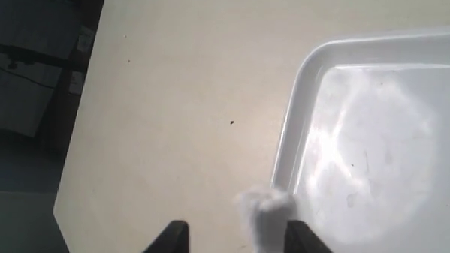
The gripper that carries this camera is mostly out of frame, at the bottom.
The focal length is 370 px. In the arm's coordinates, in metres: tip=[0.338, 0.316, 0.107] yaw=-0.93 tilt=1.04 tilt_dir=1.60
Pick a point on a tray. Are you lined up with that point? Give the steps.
Tray: at (378, 161)
Going straight down, the gripper lands at: (423, 236)
Error right in the image ~ -0.024 m
Error up in the image ~ 0.042 m
Image right, in the arm's axes = (cos(yaw), sin(yaw)) = (cos(-0.93), sin(-0.93)) = (0.598, -0.802)
Image up, in the arm's axes = (-sin(yaw), cos(yaw)) = (0.802, 0.598)
Move = error right * image right + error up * image up = -0.024 * (0.598, -0.802) + 0.042 * (0.802, 0.598) = (0.019, 0.044) m
Goal = tip + move = (0.338, 0.316) + (0.019, 0.044) = (0.357, 0.360) m
Length of the move = sqrt(0.019**2 + 0.044**2) = 0.048 m
Lined up (within 0.02 m)? 0.048 >= 0.02, so no
